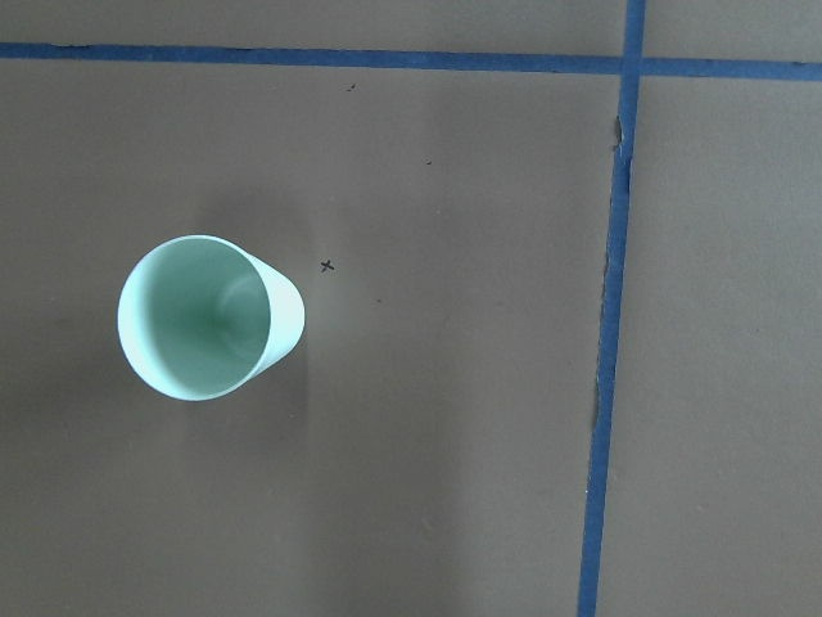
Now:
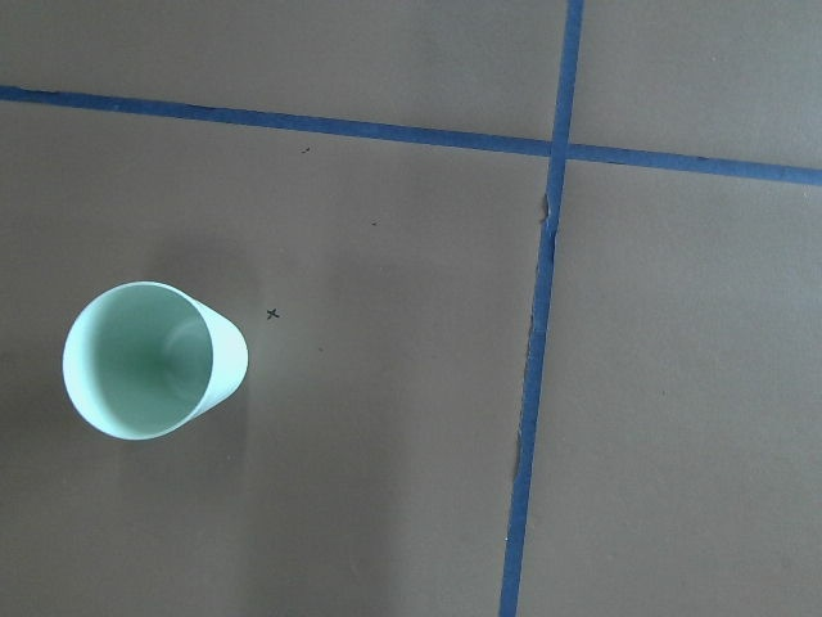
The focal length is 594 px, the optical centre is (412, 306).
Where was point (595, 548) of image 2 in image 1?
[684, 499]
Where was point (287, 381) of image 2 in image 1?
[346, 335]
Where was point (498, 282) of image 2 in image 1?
[568, 218]
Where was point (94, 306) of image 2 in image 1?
[145, 263]
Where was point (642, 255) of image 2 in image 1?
[730, 178]
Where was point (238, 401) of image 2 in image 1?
[297, 358]
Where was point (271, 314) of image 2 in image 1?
[326, 266]
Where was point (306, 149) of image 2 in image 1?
[351, 86]
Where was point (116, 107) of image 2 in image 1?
[150, 56]
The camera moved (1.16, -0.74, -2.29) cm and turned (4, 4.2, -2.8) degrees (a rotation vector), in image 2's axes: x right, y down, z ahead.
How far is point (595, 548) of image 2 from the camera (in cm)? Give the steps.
In image 1: (684, 499)
Lens distortion: small
Corrected for the turn = (684, 499) rotated by (-4, -4.2, 2.8) degrees = (629, 552)
Parallax in x = 629 - 595 = 34 px
Pixels from centre = 629 - 412 = 217 px
Depth = (focal length * move right - pixels from centre * move ahead) / parallax = (594 * 1.16 - 217 * (-2.29)) / 34 = (689.04 - (-496.93)) / 34 = 1185.97 / 34 = 34.9 cm
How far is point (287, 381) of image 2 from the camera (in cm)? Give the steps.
In image 1: (346, 335)
Lens distortion: small
Corrected for the turn = (346, 335) rotated by (-4, -4.2, 2.8) degrees = (299, 373)
Parallax in x = 299 - 287 = 12 px
Pixels from centre = 299 - 412 = -113 px
Depth = (focal length * move right - pixels from centre * move ahead) / parallax = (594 * 1.16 - (-113) * (-2.29)) / 12 = (689.04 - 258.77) / 12 = 430.27 / 12 = 35.9 cm
